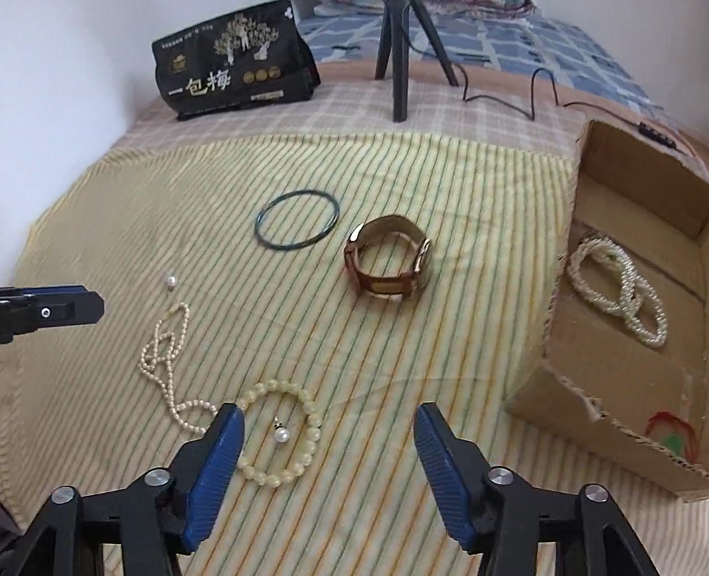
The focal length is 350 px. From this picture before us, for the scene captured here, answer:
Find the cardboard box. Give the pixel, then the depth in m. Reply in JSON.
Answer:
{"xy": [559, 413], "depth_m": 0.130}

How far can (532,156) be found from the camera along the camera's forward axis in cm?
28.8

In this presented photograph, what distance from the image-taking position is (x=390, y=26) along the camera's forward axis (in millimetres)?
338

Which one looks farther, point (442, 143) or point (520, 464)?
point (442, 143)

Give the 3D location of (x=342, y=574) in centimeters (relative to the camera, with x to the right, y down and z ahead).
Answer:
(-0.3, 14.2, 12.9)

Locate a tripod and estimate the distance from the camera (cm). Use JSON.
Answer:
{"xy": [400, 59], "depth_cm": 32.3}

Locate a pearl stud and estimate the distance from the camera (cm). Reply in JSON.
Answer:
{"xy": [282, 436], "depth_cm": 17.2}

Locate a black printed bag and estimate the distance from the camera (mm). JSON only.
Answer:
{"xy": [234, 79], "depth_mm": 391}

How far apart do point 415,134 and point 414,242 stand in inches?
5.45

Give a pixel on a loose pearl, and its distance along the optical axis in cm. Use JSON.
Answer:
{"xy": [172, 282], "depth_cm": 24.5}

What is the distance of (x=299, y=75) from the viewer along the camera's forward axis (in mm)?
385

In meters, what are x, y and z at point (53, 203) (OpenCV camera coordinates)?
(-0.463, -0.148, 0.374)

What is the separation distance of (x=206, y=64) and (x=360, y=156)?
0.295m

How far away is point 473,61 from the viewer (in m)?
0.501

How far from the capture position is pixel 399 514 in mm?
145

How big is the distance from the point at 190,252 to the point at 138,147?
315mm

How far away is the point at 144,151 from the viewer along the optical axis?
395 mm

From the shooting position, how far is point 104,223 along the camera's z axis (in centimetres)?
31.8

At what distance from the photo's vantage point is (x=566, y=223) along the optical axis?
16.0 cm

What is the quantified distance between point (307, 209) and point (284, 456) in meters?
0.188

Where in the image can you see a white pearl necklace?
[622,295]

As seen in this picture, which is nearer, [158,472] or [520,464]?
[158,472]

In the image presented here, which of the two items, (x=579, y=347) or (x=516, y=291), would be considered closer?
(x=579, y=347)
